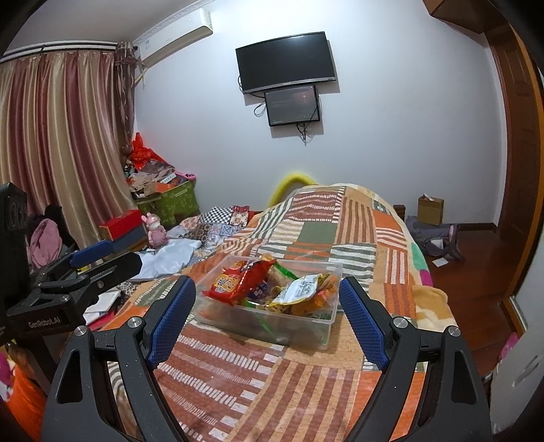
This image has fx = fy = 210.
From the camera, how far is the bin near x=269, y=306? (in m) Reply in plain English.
Its depth is about 0.29 meters.
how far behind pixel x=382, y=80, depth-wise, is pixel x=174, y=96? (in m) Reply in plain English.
My estimate is 0.51 meters.
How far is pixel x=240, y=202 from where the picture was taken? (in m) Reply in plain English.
It's 1.94 meters away.
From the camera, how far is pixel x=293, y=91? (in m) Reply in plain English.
That's 1.31 meters.
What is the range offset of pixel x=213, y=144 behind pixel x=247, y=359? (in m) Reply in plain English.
Around 1.48 meters, I think.
